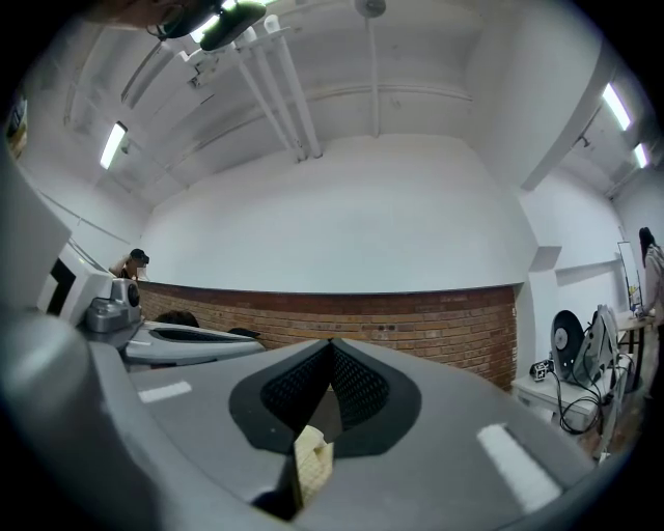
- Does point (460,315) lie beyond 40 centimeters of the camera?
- yes
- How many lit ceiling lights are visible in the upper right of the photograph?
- There are two lit ceiling lights in the upper right.
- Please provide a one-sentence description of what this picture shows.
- The picture is a wide-angle view of a room with a tall white wall above a lower section of brick, with grey equipment bearing black parts in the foreground and a table with cables on the right.
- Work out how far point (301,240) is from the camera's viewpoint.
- Looking through the camera, point (301,240) is about 117.2 centimeters away.
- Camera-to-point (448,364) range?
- The camera is separated from point (448,364) by 81.5 centimeters.
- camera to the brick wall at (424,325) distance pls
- The brick wall at (424,325) has a depth from the camera of 93.7 centimeters.
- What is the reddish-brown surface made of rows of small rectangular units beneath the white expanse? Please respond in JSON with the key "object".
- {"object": "brick wall"}
